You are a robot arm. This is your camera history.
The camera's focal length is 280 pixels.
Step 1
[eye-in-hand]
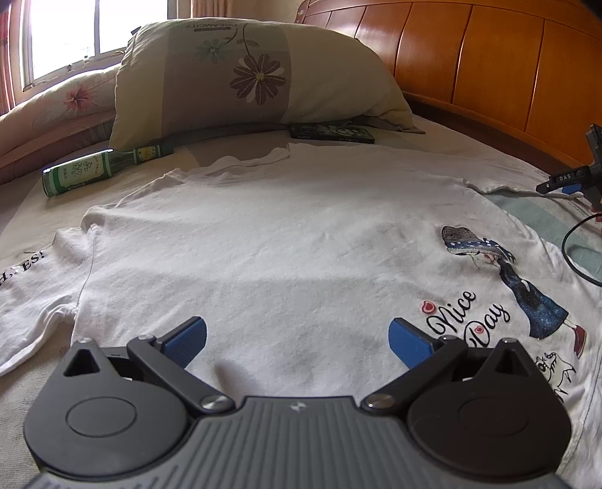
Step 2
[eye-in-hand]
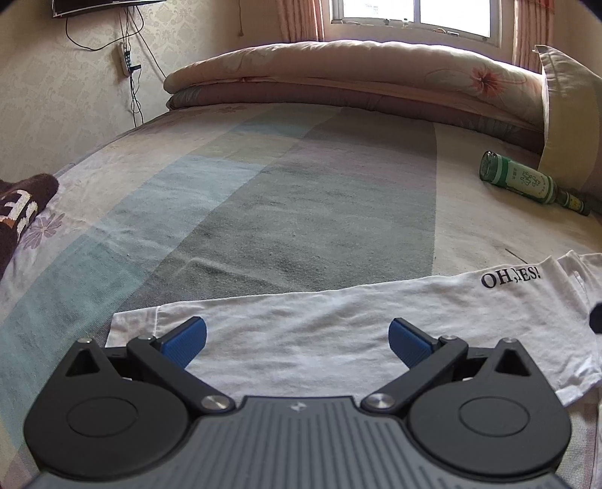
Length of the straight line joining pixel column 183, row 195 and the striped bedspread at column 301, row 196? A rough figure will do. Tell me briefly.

Approximately 16 cm.

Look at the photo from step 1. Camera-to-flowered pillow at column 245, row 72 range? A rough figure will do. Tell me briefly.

Around 43 cm.

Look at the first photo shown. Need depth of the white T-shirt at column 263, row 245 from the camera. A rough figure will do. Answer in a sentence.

I'd say 23 cm.

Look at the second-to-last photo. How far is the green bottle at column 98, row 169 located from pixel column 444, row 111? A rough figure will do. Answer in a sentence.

I'd say 92 cm.

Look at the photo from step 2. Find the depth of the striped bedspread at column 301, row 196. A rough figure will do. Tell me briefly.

Estimated at 33 cm.

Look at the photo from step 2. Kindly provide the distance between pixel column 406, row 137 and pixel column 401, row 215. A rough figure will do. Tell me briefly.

Around 28 cm.

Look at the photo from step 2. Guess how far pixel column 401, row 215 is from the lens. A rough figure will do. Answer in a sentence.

Its depth is about 29 cm.

